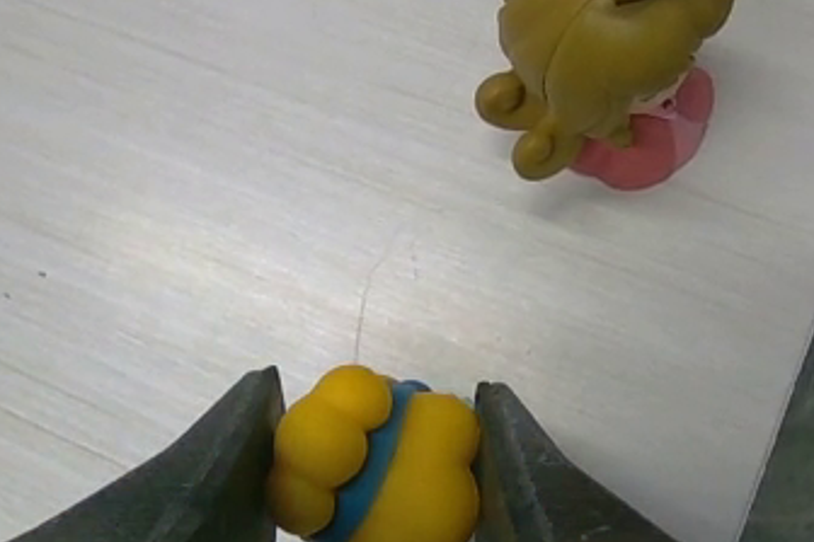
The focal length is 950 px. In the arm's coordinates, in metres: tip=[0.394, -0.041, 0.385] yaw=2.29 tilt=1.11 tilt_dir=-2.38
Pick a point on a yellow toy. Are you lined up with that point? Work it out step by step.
Yellow toy: pixel (374, 453)
Where the gripper would land if it went straight down: (385, 396)
Offset right in the image ≈ 0.001 m
Offset up in the image ≈ -0.011 m
Image right, in the arm's axes = (cos(yaw), sin(yaw)) = (cos(2.29), sin(2.29)) = (-0.659, 0.752)
Image up, in the arm's axes = (-sin(yaw), cos(yaw)) = (-0.752, -0.659)
Move = offset right * image right + offset up * image up = 0.001 * (-0.659, 0.752) + (-0.011) * (-0.752, -0.659) = (0.008, 0.008) m
Target = tip + move = (0.394, -0.041) + (0.008, 0.008) = (0.402, -0.033) m
Distance to move = sqrt(0.008^2 + 0.008^2) = 0.011 m
Lined up (within 0.02 m)? 0.011 < 0.02, so yes
